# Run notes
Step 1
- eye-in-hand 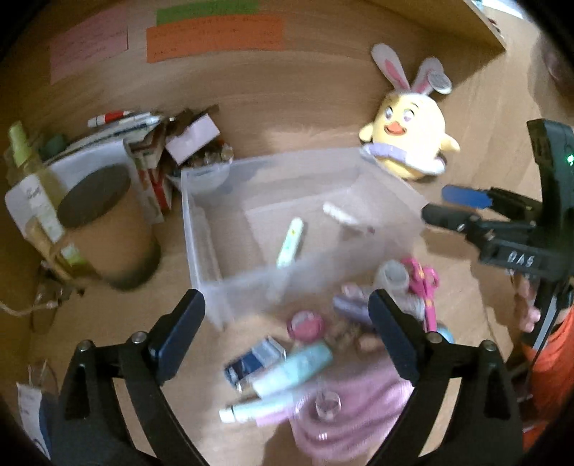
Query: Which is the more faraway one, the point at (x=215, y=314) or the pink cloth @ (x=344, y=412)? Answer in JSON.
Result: {"result": "point at (x=215, y=314)"}
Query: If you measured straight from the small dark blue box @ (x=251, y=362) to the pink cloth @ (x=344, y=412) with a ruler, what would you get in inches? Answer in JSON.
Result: {"result_in": 3.4}
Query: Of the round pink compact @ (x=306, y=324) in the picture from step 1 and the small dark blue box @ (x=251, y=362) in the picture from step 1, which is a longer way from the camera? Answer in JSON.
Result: {"result": "round pink compact"}
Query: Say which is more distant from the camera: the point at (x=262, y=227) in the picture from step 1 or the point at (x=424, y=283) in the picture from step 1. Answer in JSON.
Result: {"result": "point at (x=262, y=227) in the picture from step 1"}
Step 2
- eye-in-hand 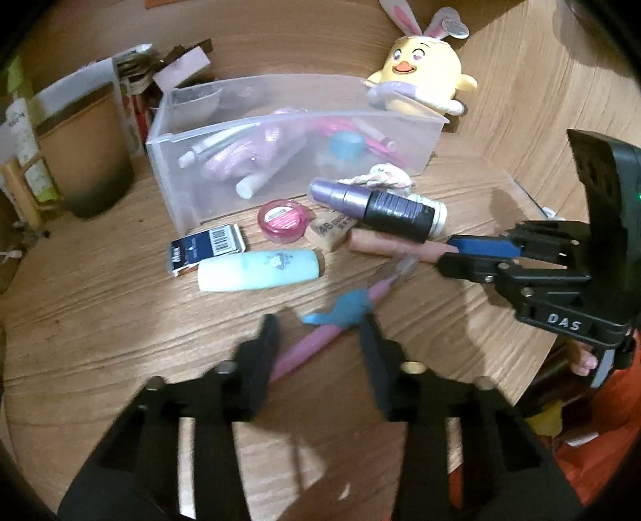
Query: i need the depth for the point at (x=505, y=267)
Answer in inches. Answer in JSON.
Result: {"result_in": 4.7}
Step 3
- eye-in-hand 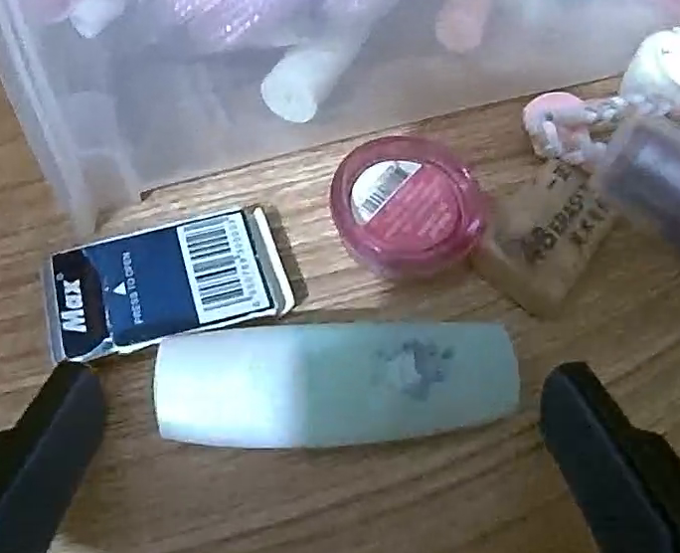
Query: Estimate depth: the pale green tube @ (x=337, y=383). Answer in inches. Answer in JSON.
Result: {"result_in": 4.5}
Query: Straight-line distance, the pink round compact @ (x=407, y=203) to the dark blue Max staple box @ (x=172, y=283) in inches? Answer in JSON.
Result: {"result_in": 2.2}
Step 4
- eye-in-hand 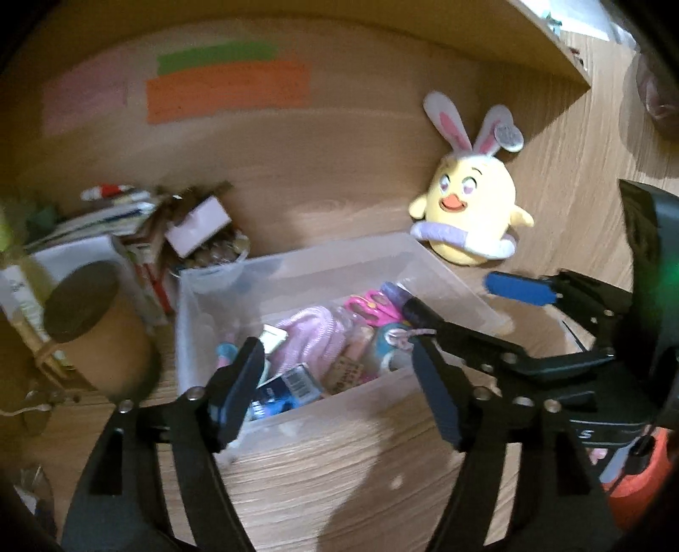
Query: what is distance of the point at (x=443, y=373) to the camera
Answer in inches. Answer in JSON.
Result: {"result_in": 3.3}
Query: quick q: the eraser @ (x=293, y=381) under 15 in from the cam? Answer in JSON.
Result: {"result": true}
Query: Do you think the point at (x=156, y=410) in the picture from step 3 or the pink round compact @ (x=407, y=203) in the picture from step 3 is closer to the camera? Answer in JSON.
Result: {"result": "point at (x=156, y=410) in the picture from step 3"}
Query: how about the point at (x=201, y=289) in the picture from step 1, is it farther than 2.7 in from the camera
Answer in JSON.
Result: {"result": true}
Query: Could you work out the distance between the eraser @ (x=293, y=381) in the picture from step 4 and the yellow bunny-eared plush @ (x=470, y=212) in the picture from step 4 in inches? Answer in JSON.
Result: {"result_in": 12.3}
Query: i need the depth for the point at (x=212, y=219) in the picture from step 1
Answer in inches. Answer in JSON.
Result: {"result_in": 11.1}
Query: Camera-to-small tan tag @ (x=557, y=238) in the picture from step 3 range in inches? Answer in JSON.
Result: {"result_in": 5.4}
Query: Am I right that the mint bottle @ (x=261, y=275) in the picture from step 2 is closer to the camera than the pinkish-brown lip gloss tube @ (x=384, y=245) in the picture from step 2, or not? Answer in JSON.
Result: {"result": true}
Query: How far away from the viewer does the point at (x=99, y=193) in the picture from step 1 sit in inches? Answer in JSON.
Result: {"result_in": 5.5}
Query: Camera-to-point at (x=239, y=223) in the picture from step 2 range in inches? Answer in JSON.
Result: {"result_in": 6.9}
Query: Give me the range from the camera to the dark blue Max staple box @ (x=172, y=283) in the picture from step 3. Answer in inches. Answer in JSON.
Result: {"result_in": 5.0}
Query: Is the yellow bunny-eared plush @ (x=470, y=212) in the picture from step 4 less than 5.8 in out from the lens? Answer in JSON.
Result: {"result": false}
